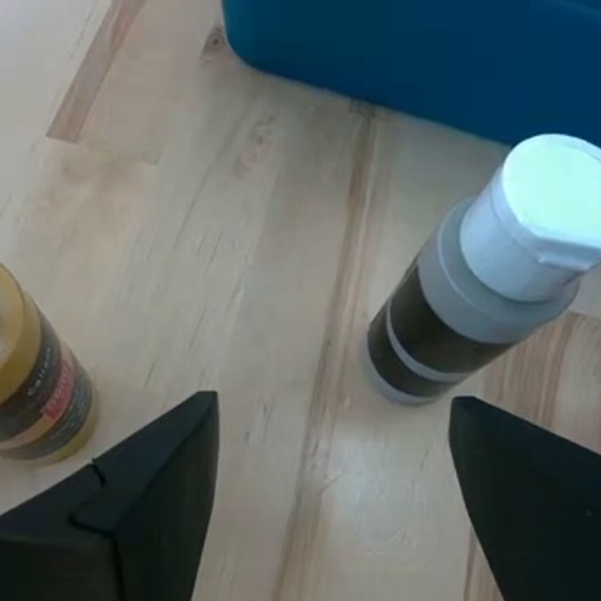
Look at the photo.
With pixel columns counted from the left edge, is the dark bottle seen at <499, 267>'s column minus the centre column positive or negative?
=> positive
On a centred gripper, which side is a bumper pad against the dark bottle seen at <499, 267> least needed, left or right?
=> left
